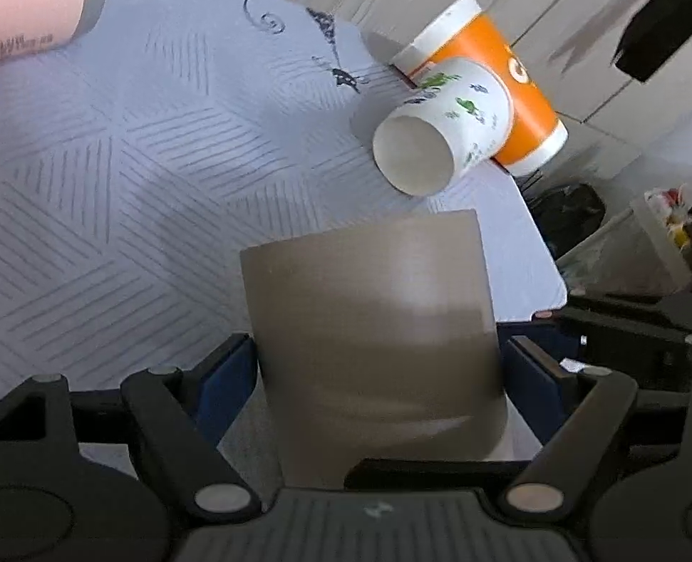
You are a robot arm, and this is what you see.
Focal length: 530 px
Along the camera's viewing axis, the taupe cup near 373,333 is 0.123 metres out.
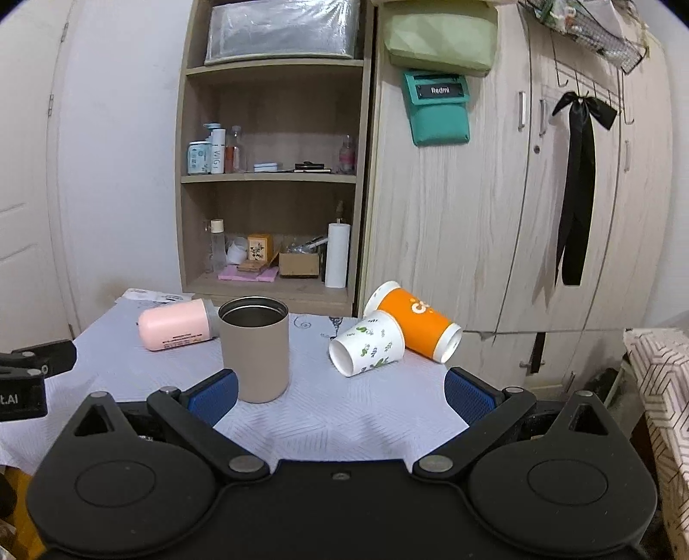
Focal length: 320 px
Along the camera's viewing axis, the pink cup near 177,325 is 0.391 metres out.
